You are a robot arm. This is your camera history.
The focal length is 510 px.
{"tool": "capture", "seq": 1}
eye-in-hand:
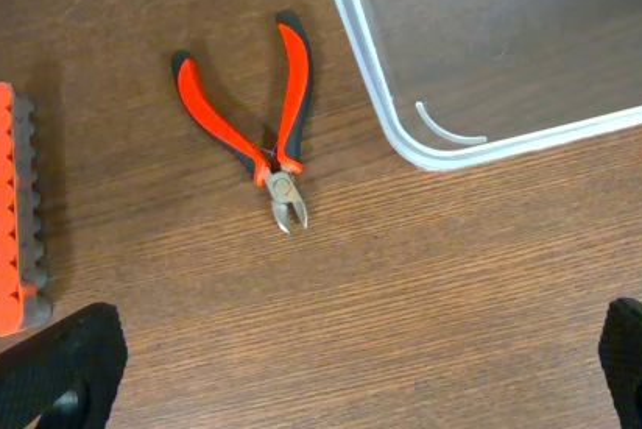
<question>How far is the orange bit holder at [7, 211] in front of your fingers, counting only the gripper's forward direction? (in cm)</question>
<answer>12.9 centimeters</answer>
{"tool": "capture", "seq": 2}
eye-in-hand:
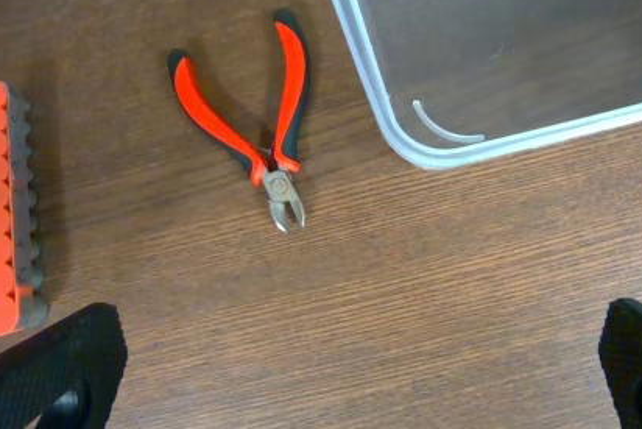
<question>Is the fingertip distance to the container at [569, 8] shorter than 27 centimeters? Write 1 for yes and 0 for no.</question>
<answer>1</answer>
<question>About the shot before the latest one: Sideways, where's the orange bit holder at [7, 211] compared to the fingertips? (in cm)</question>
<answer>16.9 centimeters to the left</answer>
